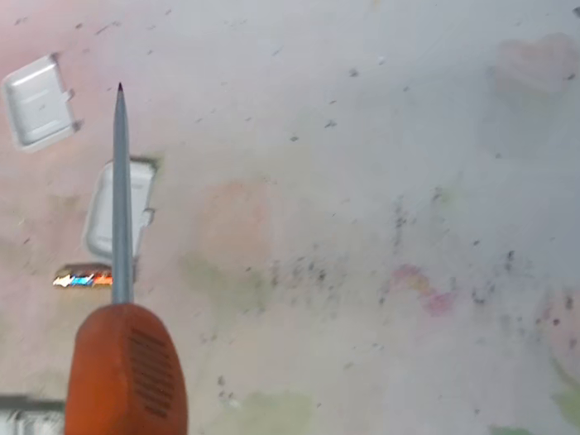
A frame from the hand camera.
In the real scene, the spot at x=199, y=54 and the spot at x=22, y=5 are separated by 5.4 inches, point to point.
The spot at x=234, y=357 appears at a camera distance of 11.5 inches.
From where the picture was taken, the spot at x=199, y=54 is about 13.4 inches away.
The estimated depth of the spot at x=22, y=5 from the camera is 13.8 inches.
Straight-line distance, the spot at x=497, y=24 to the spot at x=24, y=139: 10.8 inches.
